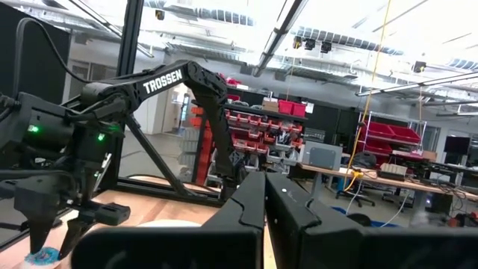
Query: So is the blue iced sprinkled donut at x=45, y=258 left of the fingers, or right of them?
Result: Left
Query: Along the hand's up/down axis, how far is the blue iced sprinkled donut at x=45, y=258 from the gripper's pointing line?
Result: 0.25 metres down
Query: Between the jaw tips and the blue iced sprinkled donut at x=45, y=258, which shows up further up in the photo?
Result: The jaw tips
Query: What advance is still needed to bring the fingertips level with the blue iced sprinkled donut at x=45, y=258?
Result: 0.18 metres
